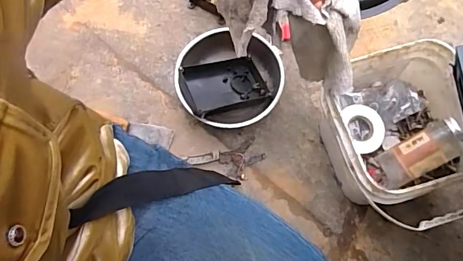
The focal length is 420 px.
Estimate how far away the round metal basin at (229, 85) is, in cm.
77.9
